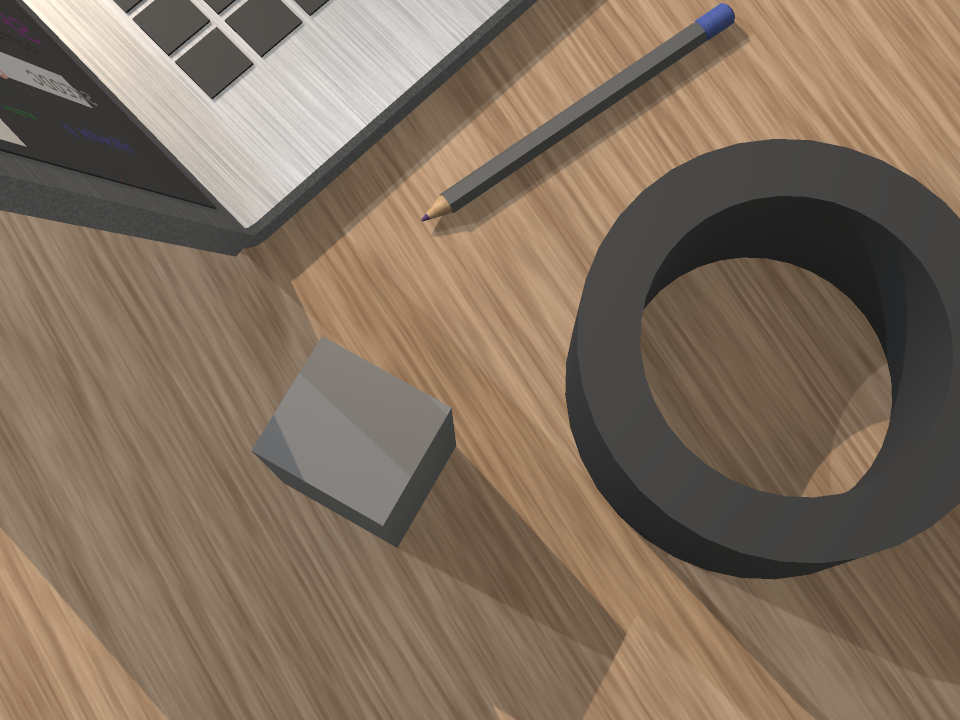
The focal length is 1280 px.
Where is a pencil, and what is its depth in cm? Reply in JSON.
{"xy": [582, 111], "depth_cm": 37.1}
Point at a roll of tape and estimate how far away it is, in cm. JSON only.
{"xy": [830, 238], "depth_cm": 34.0}
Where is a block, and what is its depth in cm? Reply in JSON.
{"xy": [358, 441], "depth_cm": 30.2}
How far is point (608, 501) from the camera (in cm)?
34.8
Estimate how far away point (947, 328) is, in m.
0.31
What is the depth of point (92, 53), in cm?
36.9
